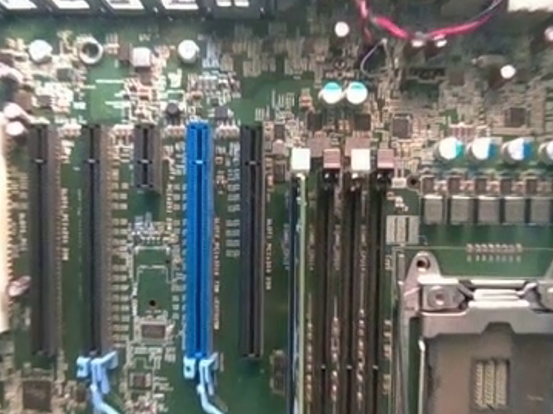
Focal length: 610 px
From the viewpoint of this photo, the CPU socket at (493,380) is 9.4 inches away.
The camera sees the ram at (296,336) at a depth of 9.4 inches.
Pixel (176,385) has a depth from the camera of 9.5 inches.
